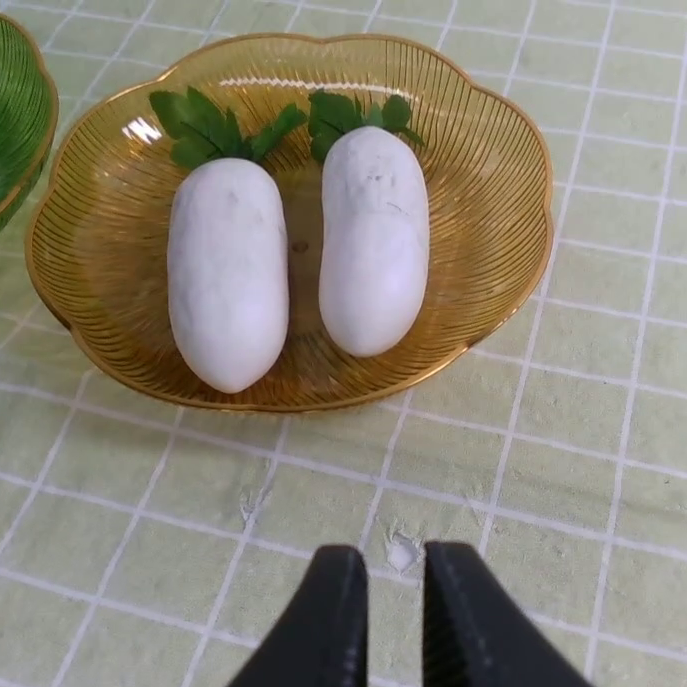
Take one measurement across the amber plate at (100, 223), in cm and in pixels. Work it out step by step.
Physical size ≈ 24.4 cm
Edge pixels: (33, 222), (553, 222)
Size in the image = 553 − 33 = 520 px
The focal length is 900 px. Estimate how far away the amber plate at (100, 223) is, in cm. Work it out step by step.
Depth = focal length × physical size / size in the image = 900 × 24.4 / 520 = 42.2 cm
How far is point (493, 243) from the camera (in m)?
0.444
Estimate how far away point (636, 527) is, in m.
0.368
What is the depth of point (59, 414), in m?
0.410
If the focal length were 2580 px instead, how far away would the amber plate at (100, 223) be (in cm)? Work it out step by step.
Depth = focal length × physical size / size in the image = 2580 × 24.4 / 520 = 121.1 cm
